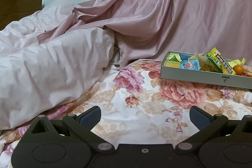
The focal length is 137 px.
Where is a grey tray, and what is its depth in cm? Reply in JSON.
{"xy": [213, 77], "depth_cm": 34.2}
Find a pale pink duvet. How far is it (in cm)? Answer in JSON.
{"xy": [43, 67], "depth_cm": 23.3}
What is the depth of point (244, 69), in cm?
35.9
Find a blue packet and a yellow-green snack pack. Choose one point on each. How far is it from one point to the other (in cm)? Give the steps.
Blue packet: at (190, 64), depth ~ 40.8 cm
Yellow-green snack pack: at (220, 62), depth ~ 35.8 cm
Gap across the image ~ 7.8 cm
Depth gap = 40.8 - 35.8 = 5.0 cm
Distance = sqrt(gap across the image**2 + depth gap**2) = sqrt(7.8**2 + 5.0**2) = 9.3 cm
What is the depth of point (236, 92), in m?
0.347
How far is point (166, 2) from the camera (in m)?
0.556
